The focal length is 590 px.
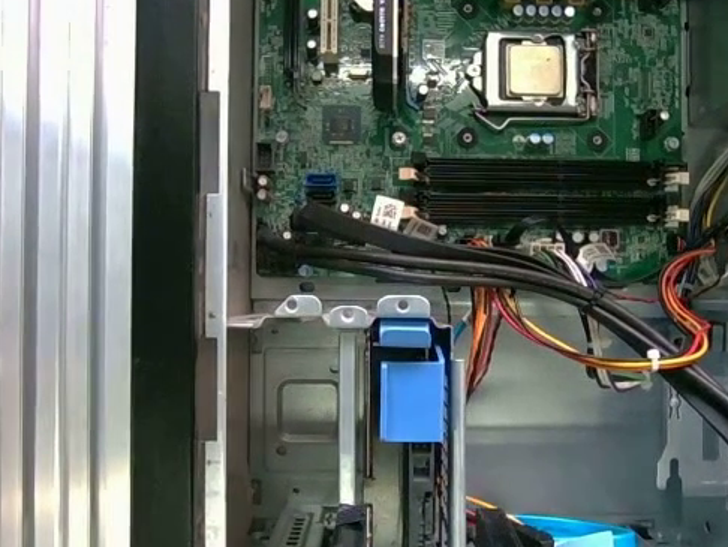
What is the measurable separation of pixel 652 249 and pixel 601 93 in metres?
0.094

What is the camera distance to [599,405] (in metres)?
0.344

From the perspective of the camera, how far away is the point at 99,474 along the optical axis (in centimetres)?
34.9

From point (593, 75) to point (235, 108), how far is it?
7.88 inches

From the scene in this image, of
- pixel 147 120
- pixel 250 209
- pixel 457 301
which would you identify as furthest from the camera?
pixel 250 209

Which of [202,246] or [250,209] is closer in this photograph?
[202,246]

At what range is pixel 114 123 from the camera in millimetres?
357

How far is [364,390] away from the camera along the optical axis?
19.9 centimetres

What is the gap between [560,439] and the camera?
1.124ft

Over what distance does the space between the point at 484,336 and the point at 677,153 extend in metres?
0.167

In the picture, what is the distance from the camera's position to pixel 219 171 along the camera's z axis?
18.5cm

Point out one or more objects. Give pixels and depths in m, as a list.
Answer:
- metal drive cage [348,421]: 0.194 m
- disk [409,394]: 0.191 m

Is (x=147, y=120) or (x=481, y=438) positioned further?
(x=481, y=438)

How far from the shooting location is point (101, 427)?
0.349m

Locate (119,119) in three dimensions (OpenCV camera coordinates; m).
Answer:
(-0.144, -0.091, 0.357)

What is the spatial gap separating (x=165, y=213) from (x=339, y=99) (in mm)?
183

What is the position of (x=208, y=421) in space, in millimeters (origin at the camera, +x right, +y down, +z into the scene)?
(-47, 45, 181)

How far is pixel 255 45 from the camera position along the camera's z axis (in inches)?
13.41
